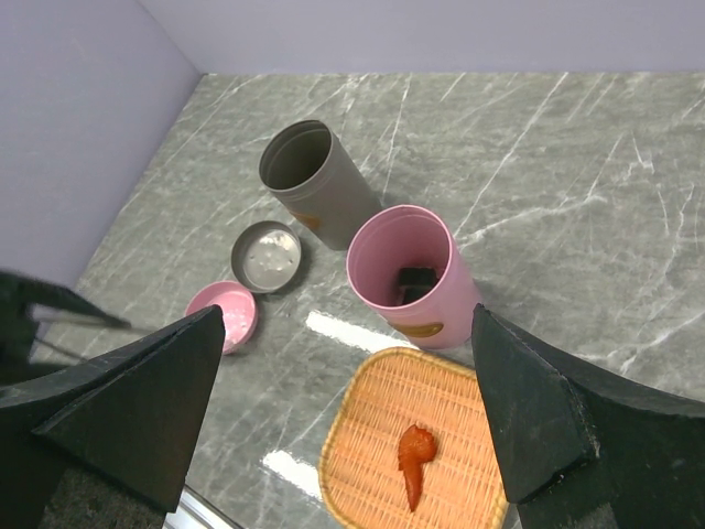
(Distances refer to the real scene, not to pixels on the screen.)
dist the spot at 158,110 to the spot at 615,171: 36 inches
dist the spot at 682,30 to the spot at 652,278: 12 inches
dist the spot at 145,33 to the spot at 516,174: 32 inches
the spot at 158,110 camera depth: 38 inches
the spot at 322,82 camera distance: 32 inches
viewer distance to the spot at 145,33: 35 inches
